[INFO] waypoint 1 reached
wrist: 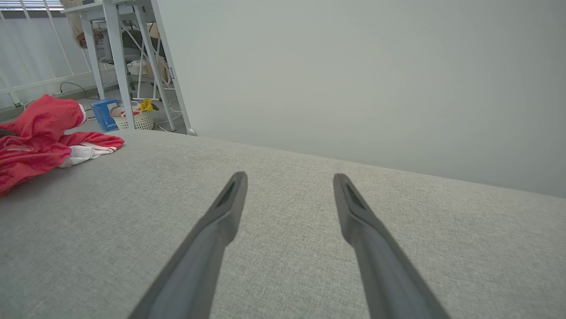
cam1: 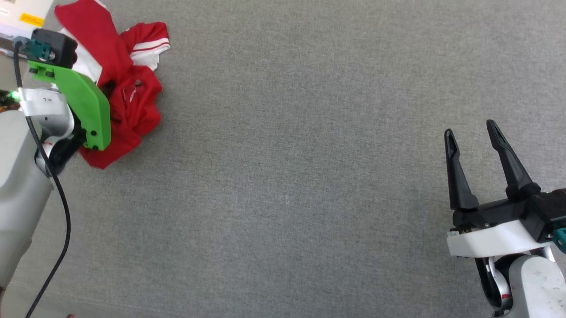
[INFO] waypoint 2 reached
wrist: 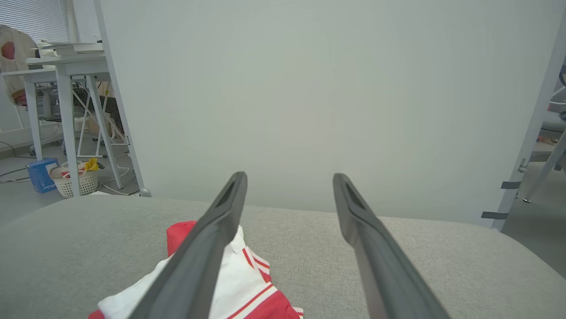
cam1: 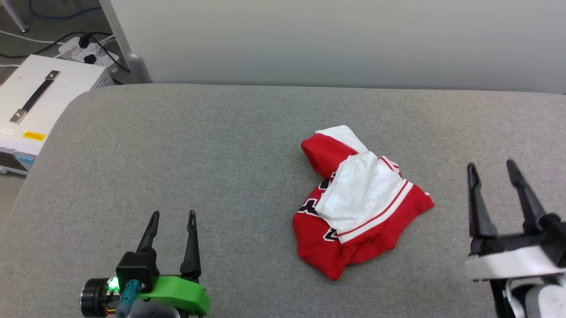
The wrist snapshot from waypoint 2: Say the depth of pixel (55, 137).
2.257 m
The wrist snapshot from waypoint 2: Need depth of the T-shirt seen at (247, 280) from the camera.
0.250 m
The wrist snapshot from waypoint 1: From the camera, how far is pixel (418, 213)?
0.233 m
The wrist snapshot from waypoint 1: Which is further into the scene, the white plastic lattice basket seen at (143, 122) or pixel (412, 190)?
The white plastic lattice basket seen at (143, 122)
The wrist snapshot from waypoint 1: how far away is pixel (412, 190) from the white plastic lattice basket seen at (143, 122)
1.539 m
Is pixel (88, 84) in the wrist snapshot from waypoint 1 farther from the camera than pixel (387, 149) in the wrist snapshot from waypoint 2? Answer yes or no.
Yes
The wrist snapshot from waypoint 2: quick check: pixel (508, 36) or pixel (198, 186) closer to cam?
Pixel (508, 36)
